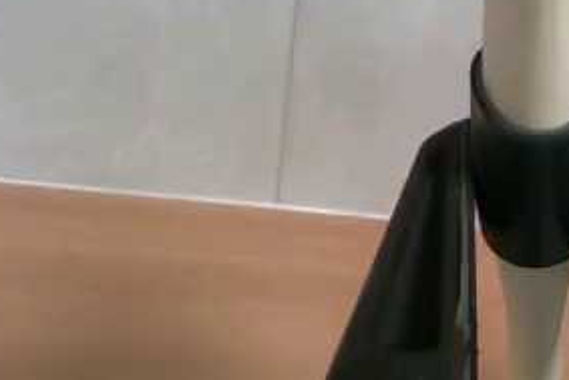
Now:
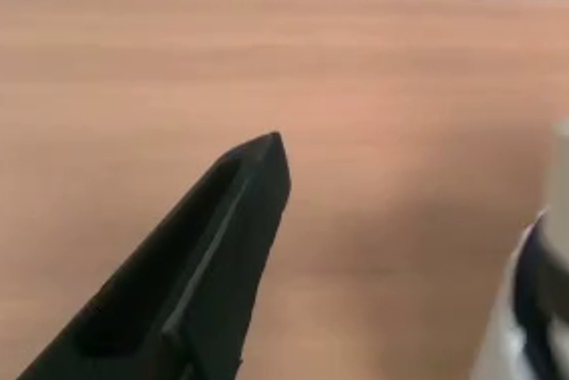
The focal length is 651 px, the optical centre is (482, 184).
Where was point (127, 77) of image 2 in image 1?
[91, 287]
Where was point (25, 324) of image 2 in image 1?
out of view
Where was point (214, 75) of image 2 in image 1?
[178, 291]
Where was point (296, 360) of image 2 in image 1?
out of view
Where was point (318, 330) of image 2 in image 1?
out of view
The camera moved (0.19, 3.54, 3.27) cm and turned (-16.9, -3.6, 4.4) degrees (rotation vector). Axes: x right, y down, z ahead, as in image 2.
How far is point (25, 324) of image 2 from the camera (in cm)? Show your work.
Same point in image 1: out of view, so can't triangulate
Depth: about 38.8 cm
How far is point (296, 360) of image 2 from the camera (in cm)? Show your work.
Same point in image 1: out of view, so can't triangulate
Depth: about 40.5 cm
